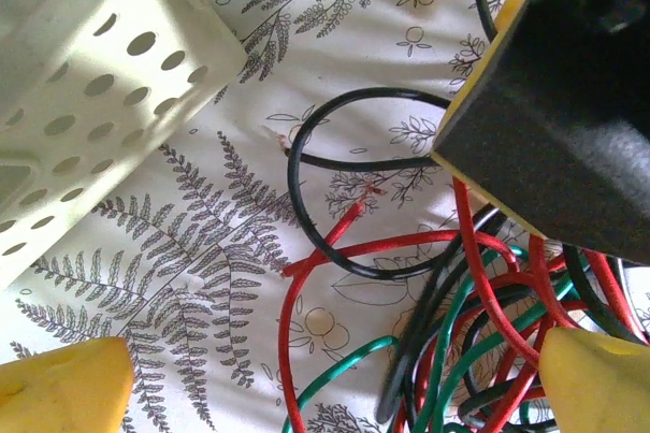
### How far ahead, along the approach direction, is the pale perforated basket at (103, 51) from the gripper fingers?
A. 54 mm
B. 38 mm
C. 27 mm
C. 27 mm

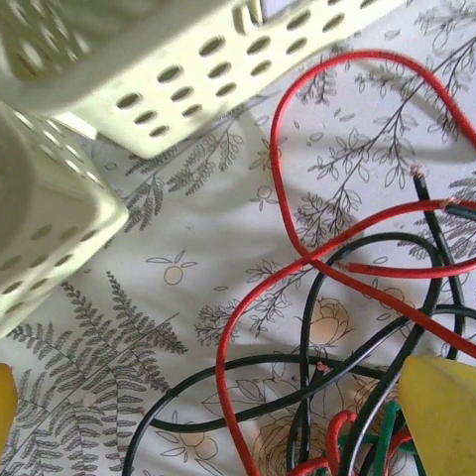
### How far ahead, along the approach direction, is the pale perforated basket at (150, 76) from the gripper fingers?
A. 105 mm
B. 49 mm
B. 49 mm

